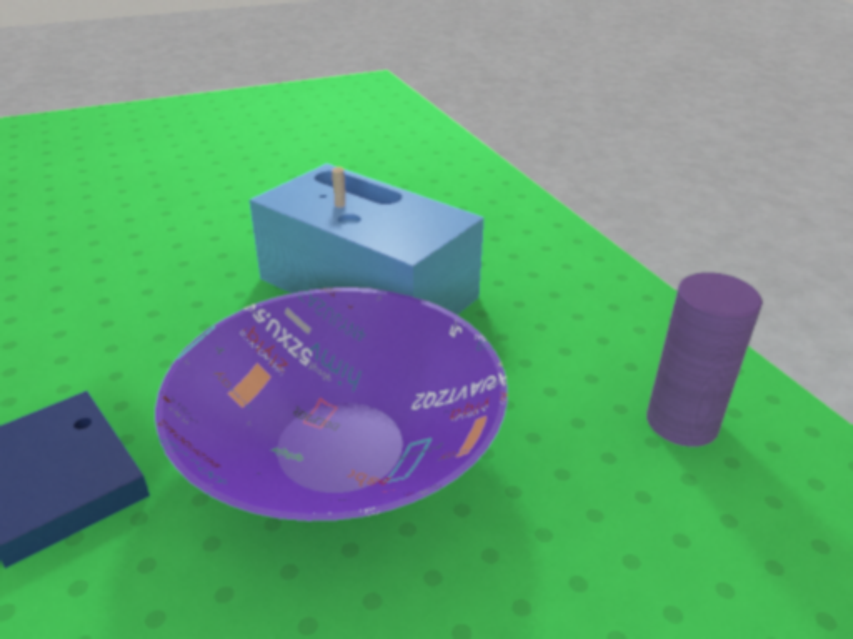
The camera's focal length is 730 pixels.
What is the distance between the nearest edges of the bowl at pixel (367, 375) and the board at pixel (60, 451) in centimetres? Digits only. 2.9
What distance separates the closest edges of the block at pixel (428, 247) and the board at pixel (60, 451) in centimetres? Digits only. 14.9
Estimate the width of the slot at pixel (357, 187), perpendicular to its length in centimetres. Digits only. 2.2
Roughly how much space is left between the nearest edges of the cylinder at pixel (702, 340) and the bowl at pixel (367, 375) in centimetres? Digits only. 8.3
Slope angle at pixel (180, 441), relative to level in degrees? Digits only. 47
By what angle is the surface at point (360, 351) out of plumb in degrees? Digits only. 50
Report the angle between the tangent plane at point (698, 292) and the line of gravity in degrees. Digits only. 90
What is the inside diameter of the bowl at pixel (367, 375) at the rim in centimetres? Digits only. 16.1
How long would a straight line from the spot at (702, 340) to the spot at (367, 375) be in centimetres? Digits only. 17.7
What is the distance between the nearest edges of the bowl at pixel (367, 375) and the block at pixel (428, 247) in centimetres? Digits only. 0.7
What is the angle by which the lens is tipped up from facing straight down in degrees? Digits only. 54
